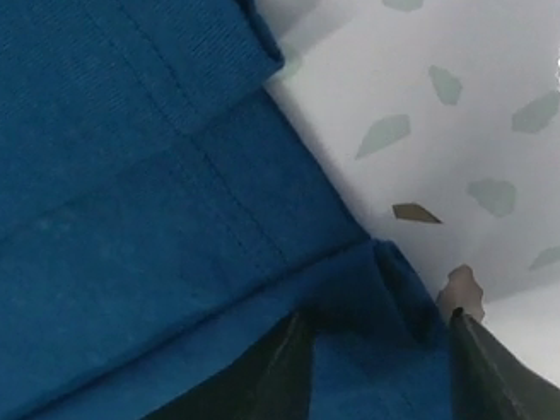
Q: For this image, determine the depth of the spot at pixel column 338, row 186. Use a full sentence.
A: From where the picture was taken, the spot at pixel column 338, row 186 is about 5.6 inches away.
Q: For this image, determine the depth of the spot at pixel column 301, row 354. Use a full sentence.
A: From where the picture was taken, the spot at pixel column 301, row 354 is about 5.2 inches away.
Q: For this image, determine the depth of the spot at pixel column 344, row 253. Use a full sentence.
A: From where the picture was taken, the spot at pixel column 344, row 253 is about 5.8 inches away.
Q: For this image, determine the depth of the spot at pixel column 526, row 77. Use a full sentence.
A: From where the picture was taken, the spot at pixel column 526, row 77 is about 4.8 inches away.
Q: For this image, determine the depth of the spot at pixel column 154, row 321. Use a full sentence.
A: From where the picture was taken, the spot at pixel column 154, row 321 is about 6.8 inches away.
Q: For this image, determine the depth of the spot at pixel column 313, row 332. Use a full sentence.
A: From where the picture was taken, the spot at pixel column 313, row 332 is about 6.2 inches away.
